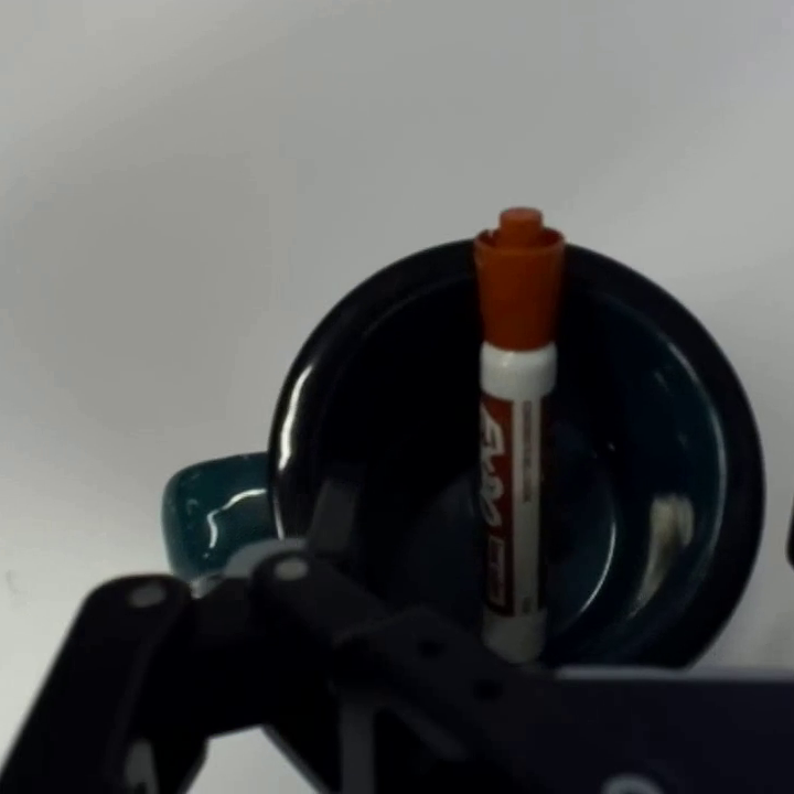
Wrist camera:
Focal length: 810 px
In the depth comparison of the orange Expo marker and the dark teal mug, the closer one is the orange Expo marker.
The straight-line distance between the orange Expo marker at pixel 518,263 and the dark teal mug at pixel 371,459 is 6 centimetres.
